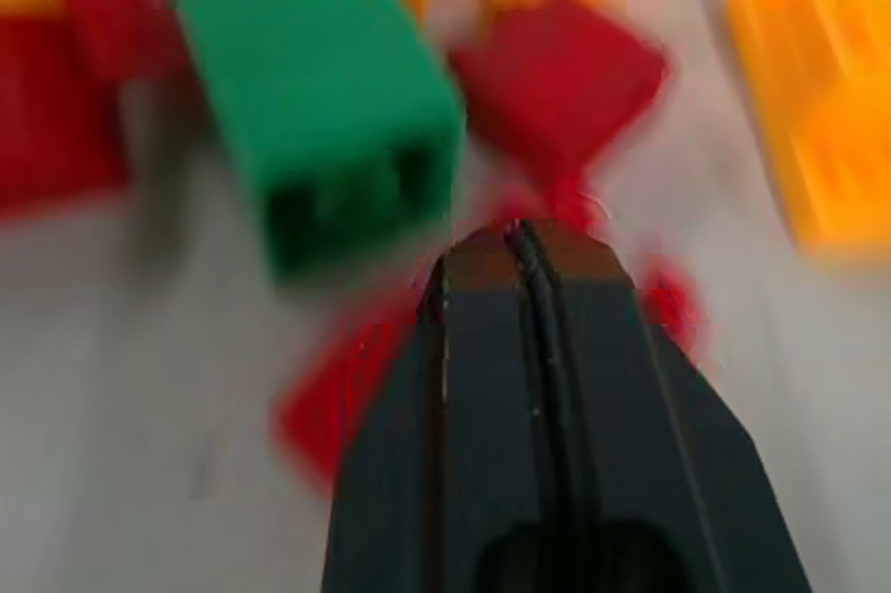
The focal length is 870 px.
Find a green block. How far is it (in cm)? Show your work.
Pixel: (338, 112)
Opposite edges: (223, 135), (432, 55)
Size in the image = sqrt((432 - 223)^2 + (135 - 55)^2) = 224 px
True size: about 3.1 cm
Distance from the camera = focal length * true size / size in the image = 870 * 3.1 / 224 = 12.0 cm
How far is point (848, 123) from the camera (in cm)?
14.3
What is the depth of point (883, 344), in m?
0.136
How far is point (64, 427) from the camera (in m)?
0.122
